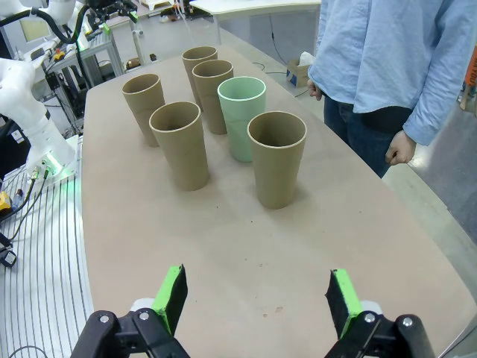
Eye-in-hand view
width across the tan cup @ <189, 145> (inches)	2.8
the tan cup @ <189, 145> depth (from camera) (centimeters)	43.4
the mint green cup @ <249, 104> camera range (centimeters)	44.1
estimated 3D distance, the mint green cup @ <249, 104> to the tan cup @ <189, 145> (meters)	0.124
